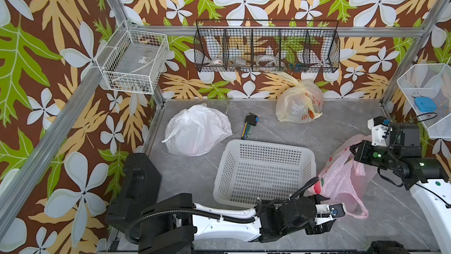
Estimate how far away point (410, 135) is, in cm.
56.0
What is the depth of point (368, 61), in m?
1.092
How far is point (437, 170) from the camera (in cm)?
50.8
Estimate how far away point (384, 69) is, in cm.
112.5
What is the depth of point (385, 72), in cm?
113.3
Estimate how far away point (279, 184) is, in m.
0.932
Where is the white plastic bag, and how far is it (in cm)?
(208, 128), 96.6 cm
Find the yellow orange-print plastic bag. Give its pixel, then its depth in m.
(302, 103), 1.068 m
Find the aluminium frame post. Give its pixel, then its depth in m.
(410, 60), 1.048 m
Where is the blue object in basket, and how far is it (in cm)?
(425, 104), 84.7 cm
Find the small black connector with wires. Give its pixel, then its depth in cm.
(250, 120), 112.4 cm
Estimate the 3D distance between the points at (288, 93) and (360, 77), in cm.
38.0
